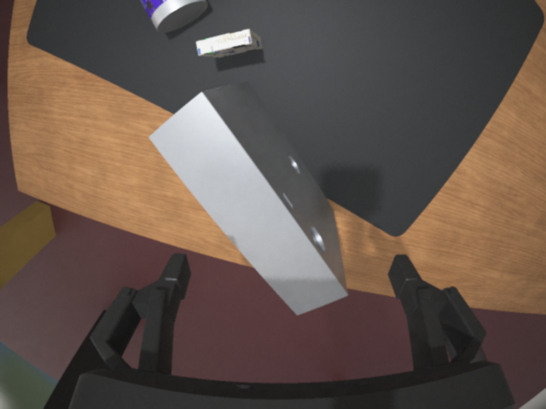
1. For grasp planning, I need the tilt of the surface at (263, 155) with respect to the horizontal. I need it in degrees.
90
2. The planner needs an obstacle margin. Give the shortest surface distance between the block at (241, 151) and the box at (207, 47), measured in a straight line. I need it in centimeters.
3
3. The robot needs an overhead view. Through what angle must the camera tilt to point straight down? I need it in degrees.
28
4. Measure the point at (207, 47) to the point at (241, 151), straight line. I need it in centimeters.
13
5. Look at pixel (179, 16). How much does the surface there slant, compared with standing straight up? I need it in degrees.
0
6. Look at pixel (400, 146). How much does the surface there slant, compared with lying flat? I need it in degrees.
0
